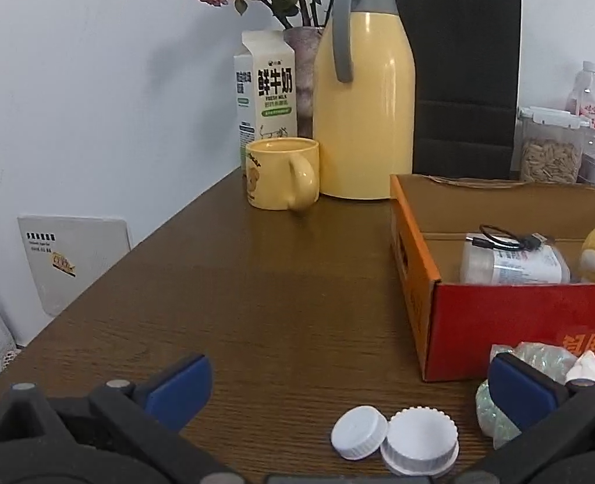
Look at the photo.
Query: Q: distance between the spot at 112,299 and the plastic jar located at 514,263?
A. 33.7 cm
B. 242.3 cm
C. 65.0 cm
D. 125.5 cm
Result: A.
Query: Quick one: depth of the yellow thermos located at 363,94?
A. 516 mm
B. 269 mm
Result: A.
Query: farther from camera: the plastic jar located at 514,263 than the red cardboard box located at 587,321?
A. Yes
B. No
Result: A.
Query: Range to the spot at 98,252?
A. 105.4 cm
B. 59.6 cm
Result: A.
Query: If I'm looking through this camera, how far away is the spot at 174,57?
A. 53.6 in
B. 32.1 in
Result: B.
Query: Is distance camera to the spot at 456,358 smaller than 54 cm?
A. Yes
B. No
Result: A.
